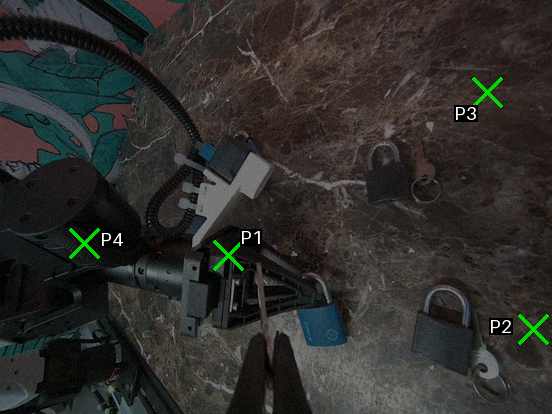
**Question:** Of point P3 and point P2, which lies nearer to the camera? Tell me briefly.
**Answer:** Point P2 is closer to the camera.

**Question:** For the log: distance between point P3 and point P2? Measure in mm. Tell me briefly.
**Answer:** I'd say 151 millimetres.

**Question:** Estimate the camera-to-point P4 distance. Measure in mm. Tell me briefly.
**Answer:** Point P4 sits about 147 millimetres away.

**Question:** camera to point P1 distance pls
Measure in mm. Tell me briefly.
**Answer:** It's roughly 180 millimetres from the lens.

